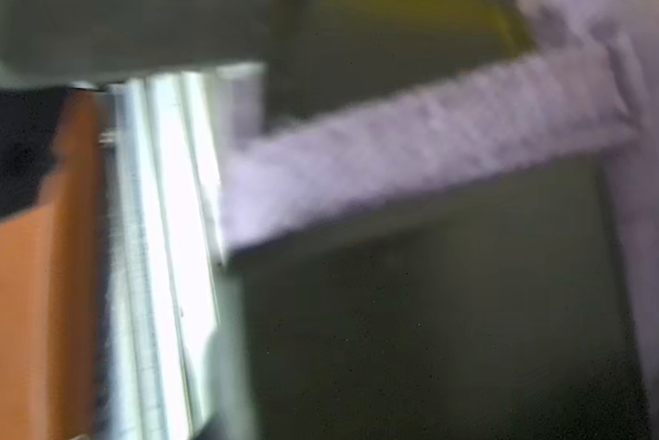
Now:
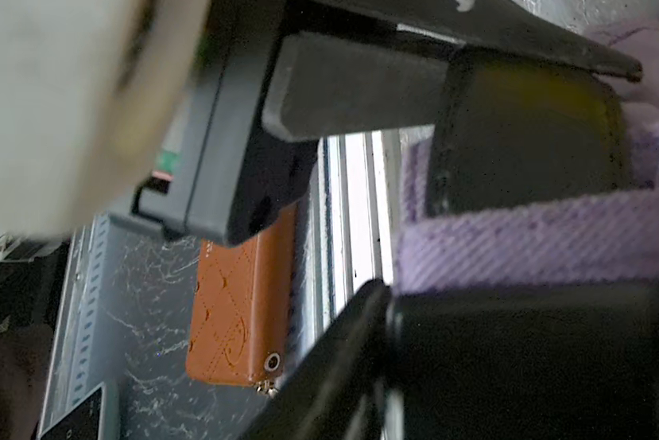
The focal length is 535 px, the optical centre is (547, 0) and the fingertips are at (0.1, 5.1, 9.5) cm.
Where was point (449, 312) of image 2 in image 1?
[317, 253]
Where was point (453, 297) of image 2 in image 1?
[321, 233]
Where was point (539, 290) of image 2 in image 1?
[445, 194]
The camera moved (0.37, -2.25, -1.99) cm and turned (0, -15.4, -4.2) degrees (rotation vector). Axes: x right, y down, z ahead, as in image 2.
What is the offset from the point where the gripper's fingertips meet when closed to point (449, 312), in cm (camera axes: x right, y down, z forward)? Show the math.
Same point in image 1: (317, 253)
Lens distortion: small, but non-square pixels can throw off triangulation
Estimated depth: about 7.8 cm
Right of the camera: about -1.4 cm
Down from the camera: about 4.2 cm
Offset = (right, down, depth) - fingertips = (-1.4, 4.2, 7.8) - (0.1, 5.1, 9.5) = (-1.5, -0.9, -1.7) cm
Would closing now pinch that exact spot? maybe
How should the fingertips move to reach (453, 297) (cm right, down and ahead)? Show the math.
Same point in image 1: (321, 233)
Lens distortion: small, but non-square pixels can throw off triangulation
Estimated depth: about 7.9 cm
Right of the camera: about -1.4 cm
Down from the camera: about 4.1 cm
Offset = (right, down, depth) - fingertips = (-1.4, 4.1, 7.9) - (0.1, 5.1, 9.5) = (-1.5, -1.0, -1.6) cm
Would closing now pinch that exact spot? maybe
